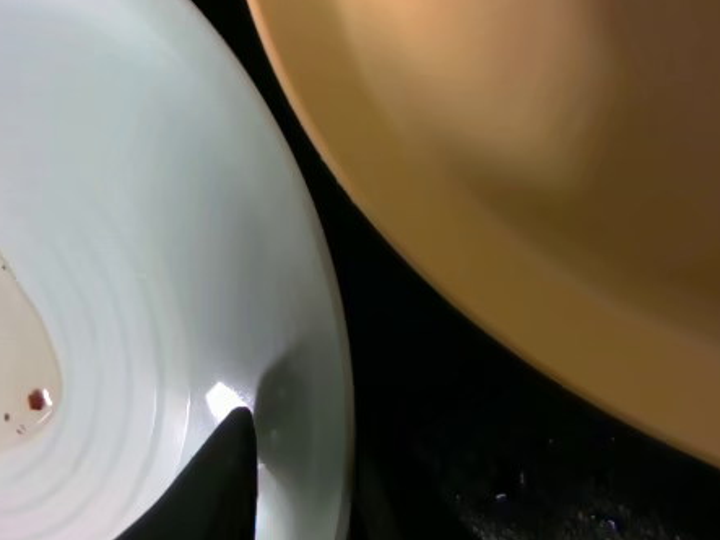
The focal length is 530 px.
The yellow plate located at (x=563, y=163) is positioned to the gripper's right.
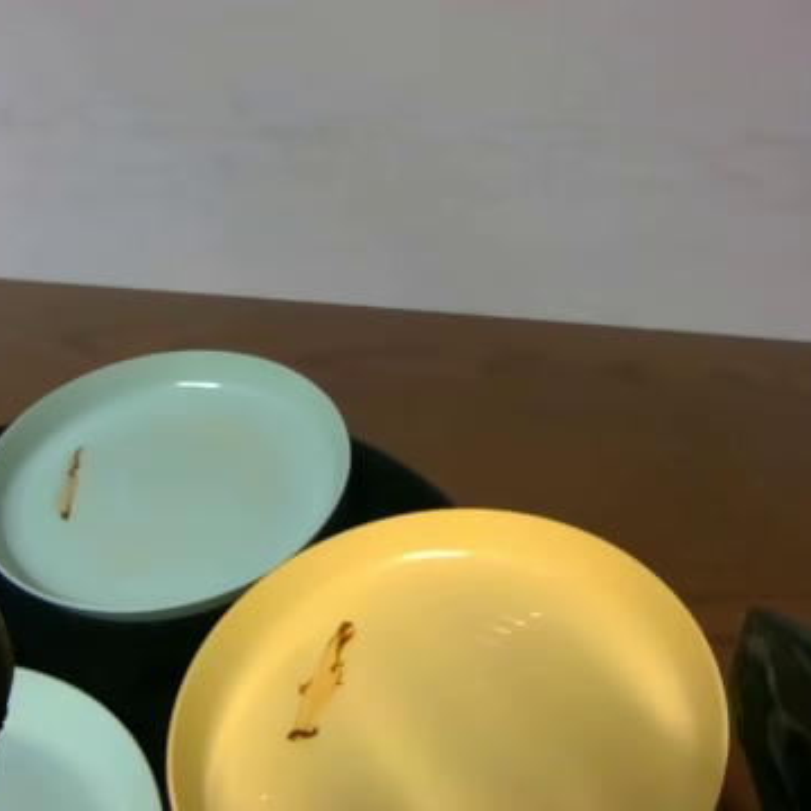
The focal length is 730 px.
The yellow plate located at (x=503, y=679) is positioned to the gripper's right.
